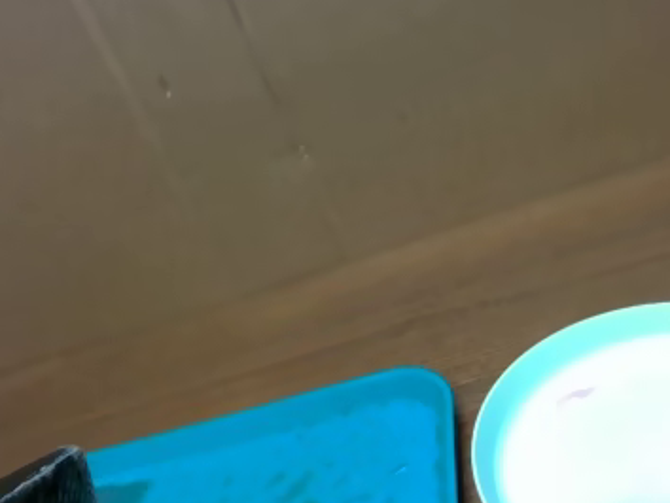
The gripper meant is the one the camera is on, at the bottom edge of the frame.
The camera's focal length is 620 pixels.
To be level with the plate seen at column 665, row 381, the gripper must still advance 20 cm.
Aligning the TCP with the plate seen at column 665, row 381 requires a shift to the right.
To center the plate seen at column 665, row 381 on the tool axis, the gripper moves 15 cm to the right and 13 cm down.
